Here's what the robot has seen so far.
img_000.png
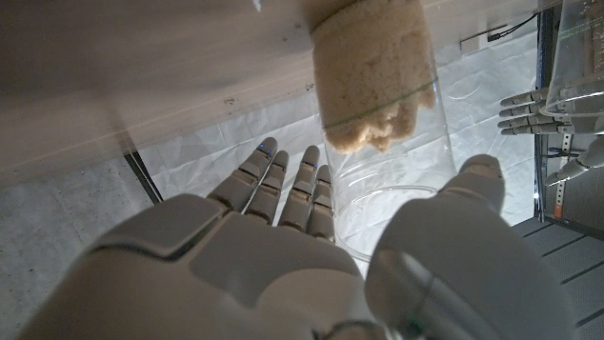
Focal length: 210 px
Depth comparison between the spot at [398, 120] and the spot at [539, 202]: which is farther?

The spot at [539, 202]

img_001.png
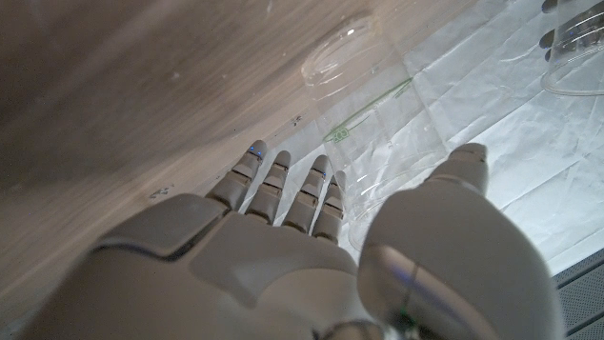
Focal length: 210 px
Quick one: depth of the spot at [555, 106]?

0.628 m

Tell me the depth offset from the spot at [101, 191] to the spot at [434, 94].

0.519 m

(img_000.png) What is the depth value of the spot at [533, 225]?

1.827 m

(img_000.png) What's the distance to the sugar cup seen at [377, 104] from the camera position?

0.102 m

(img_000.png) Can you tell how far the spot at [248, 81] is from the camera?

0.194 m

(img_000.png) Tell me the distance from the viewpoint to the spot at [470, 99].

0.856 m

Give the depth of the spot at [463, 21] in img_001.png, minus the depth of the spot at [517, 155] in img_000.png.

-0.325 m

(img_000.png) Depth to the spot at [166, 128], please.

0.341 m

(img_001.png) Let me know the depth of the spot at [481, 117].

0.640 m

